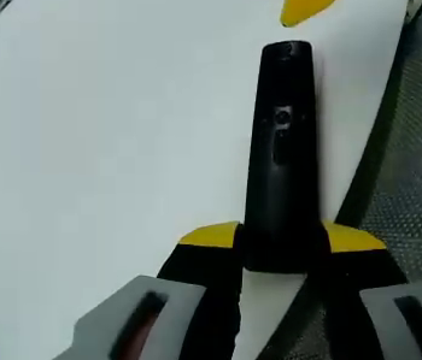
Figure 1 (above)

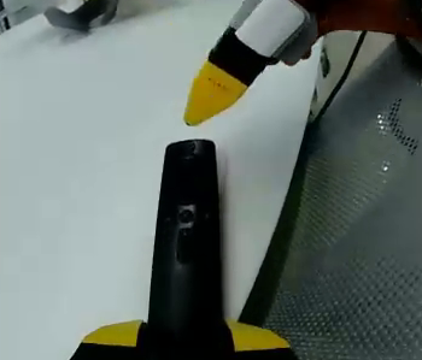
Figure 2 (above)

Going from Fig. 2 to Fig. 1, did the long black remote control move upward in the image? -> yes
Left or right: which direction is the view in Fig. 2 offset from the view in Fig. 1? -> right
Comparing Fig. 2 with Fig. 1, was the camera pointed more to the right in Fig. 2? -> yes
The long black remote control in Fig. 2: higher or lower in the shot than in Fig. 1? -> lower
